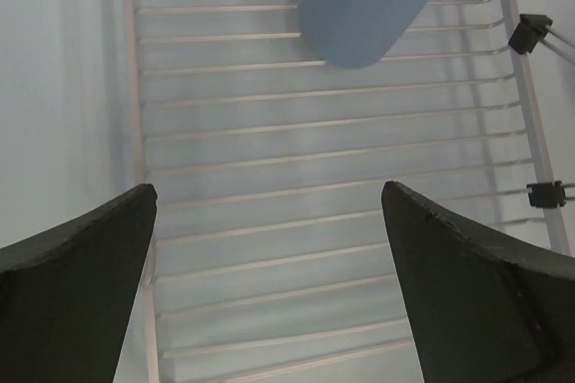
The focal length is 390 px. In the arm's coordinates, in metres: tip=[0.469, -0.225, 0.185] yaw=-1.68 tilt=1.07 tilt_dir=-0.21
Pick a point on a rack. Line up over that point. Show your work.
Rack: at (268, 148)
Going straight down, the gripper lands at: (232, 206)
Gap right in the image ≈ 0.030 m
Gap up in the image ≈ 0.049 m
Image right, in the arm's axes = (cos(yaw), sin(yaw)) = (cos(-1.68), sin(-1.68)) = (-0.109, -0.994)
Image up, in the arm's axes = (-sin(yaw), cos(yaw)) = (0.994, -0.109)
Move = gap right × image right + gap up × image up = 0.030 × (-0.109, -0.994) + 0.049 × (0.994, -0.109) = (0.045, -0.035) m
New position = tip + move = (0.469, -0.225) + (0.045, -0.035) = (0.514, -0.260) m
Length of the move = √(0.045² + (-0.035)²) = 0.057 m
Lined up already (within 0.02 m)? 0.057 ≥ 0.02, so no
